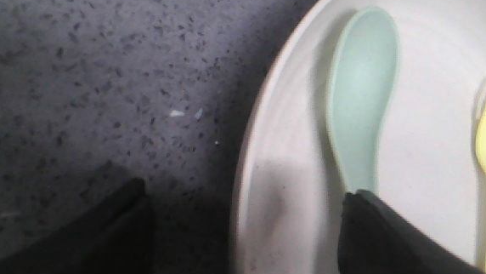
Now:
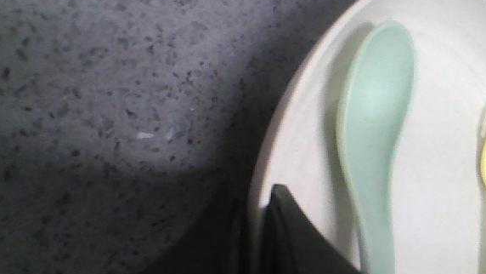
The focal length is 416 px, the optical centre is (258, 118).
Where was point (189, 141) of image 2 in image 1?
[216, 121]
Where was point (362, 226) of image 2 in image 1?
hidden
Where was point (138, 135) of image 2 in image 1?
[171, 113]
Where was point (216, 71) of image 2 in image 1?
[240, 58]
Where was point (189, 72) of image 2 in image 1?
[216, 58]
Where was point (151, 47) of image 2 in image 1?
[183, 35]
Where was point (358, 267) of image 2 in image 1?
hidden
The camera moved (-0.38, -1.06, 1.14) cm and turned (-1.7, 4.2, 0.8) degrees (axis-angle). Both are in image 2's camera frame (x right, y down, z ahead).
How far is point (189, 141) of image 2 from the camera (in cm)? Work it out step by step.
In image 1: (216, 121)
Lens distortion: small
Without the rotation = (216, 121) rotated by (1.7, -4.2, -0.8) degrees = (185, 109)
Shift in y = 109 − 141 = -32 px
Pixels from centre = 109 − 118 = -9 px
Depth = (focal length × move down − pixels from centre × move ahead) / shift = (416 × (-1.06) − (-9) × 1.14) / (-32) = (-440.96 − (-10.26)) / (-32) = -430.7 / (-32) = 13.5 cm
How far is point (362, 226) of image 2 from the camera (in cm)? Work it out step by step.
In image 1: hidden, so can't triangulate
Estimated depth ≈ 16.5 cm
